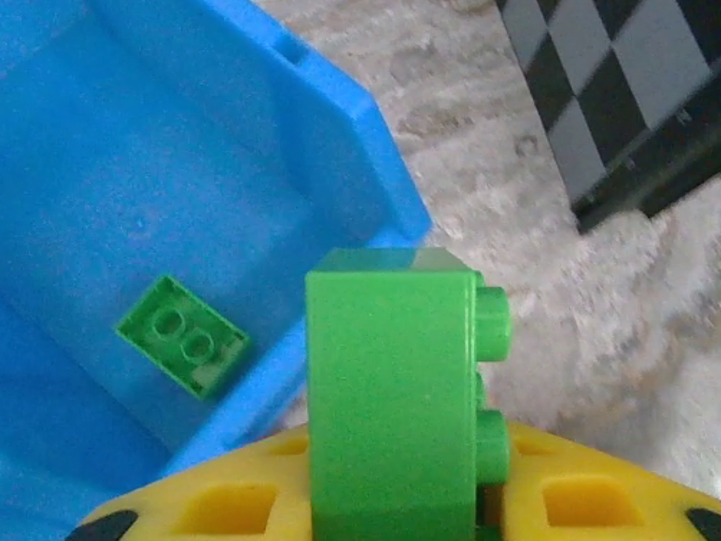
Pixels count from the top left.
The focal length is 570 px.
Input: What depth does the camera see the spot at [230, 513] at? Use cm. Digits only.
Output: 7.4
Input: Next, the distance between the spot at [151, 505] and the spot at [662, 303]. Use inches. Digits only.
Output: 10.7
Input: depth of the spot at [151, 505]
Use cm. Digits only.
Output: 6.8
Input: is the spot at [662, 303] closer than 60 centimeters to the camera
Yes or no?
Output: Yes
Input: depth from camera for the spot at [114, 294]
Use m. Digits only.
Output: 0.268
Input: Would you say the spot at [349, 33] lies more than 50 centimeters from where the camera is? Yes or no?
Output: No
